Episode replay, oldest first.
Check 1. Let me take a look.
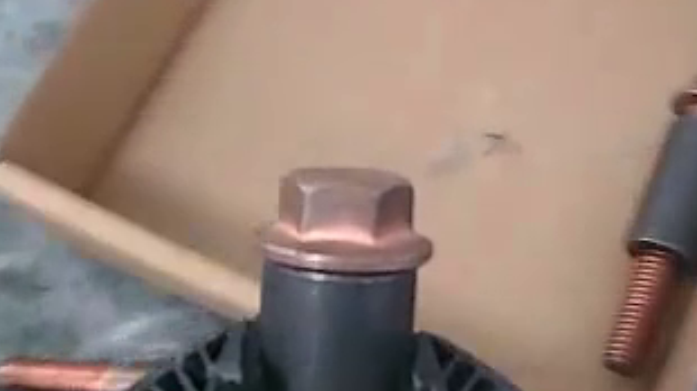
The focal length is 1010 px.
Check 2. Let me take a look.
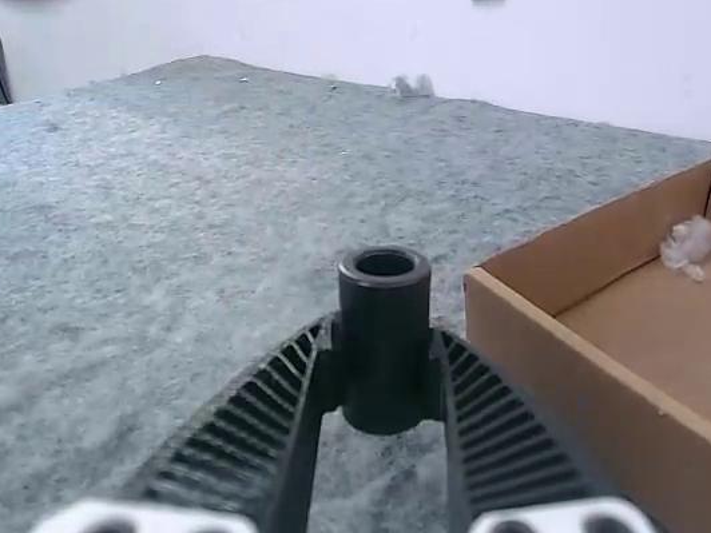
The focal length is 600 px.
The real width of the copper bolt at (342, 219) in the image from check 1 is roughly 1.5 centimetres.
